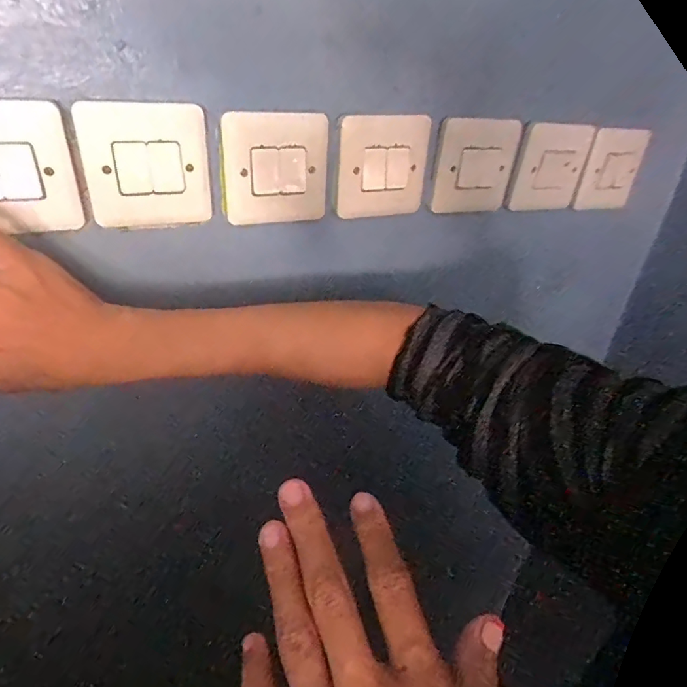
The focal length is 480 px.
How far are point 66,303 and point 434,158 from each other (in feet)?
1.000

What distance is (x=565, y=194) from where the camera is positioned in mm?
491

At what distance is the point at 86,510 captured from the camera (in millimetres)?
408

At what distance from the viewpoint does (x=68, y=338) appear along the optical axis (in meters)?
0.303

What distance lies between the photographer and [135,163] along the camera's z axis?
31.6cm

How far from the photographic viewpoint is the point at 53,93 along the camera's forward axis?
0.292 meters

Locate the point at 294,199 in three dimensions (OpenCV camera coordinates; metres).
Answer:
(-0.038, -0.111, 0.369)

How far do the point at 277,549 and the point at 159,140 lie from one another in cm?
26.5

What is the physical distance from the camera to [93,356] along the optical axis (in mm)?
312

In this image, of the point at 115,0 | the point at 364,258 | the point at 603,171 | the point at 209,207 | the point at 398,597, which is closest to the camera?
the point at 398,597

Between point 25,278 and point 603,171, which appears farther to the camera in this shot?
point 603,171

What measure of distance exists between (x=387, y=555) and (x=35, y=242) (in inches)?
12.12

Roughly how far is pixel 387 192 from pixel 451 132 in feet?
0.239

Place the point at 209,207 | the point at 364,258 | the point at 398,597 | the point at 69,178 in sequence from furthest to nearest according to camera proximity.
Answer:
the point at 364,258
the point at 209,207
the point at 69,178
the point at 398,597

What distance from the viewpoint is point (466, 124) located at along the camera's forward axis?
39.9 centimetres

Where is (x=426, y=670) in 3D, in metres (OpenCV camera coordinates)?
(0.030, 0.117, 0.171)

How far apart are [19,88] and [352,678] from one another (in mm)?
353

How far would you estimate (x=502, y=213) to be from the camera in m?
0.471

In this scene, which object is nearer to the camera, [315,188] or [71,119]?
[71,119]

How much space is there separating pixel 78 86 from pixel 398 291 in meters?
0.305

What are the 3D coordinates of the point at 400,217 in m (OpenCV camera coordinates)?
(0.051, -0.113, 0.427)

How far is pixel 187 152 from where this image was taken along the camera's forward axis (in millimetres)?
327

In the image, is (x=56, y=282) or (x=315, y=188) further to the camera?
(x=315, y=188)
